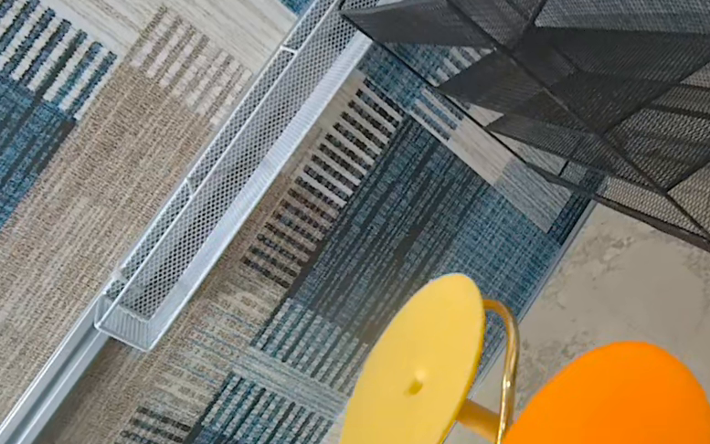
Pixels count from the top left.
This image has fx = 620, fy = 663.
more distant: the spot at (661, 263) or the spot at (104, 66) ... The spot at (104, 66).
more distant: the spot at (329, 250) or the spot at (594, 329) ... The spot at (329, 250).
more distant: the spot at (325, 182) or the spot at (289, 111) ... The spot at (325, 182).
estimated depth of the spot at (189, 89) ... 73 centimetres.
